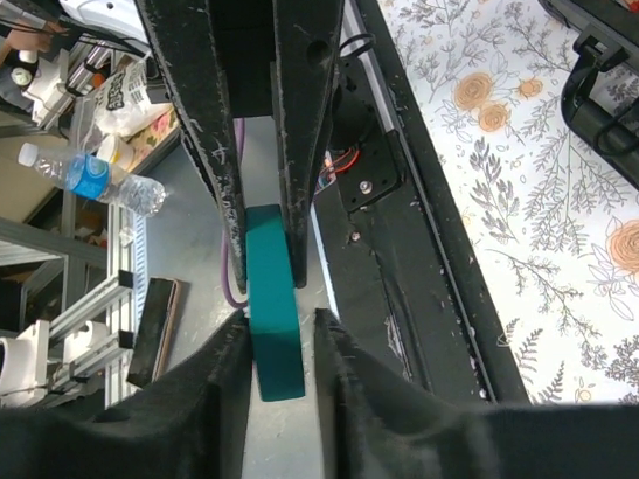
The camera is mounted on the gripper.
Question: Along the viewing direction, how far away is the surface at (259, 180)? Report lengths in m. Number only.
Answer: 0.673

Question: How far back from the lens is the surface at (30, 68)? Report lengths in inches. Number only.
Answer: 52.3

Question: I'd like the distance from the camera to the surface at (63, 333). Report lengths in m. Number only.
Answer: 0.936

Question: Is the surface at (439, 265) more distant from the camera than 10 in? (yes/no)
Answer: yes

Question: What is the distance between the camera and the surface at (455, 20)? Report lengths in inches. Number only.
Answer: 21.7

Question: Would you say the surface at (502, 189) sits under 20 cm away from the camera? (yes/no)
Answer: no

